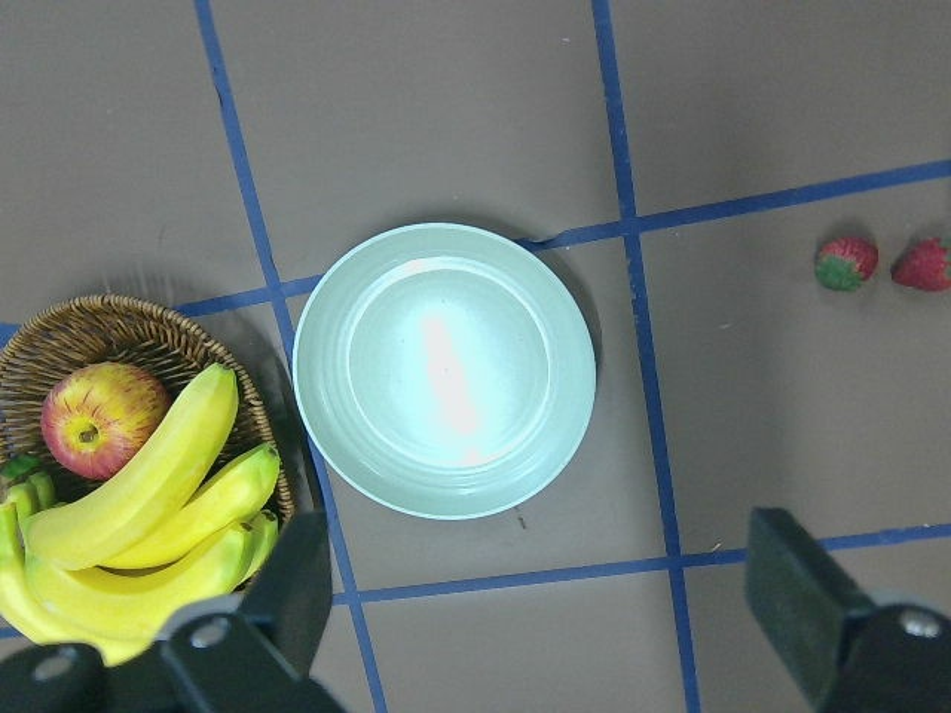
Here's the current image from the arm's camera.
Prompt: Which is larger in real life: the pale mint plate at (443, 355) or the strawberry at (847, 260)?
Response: the pale mint plate

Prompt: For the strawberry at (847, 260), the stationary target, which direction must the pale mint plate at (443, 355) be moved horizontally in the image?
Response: right

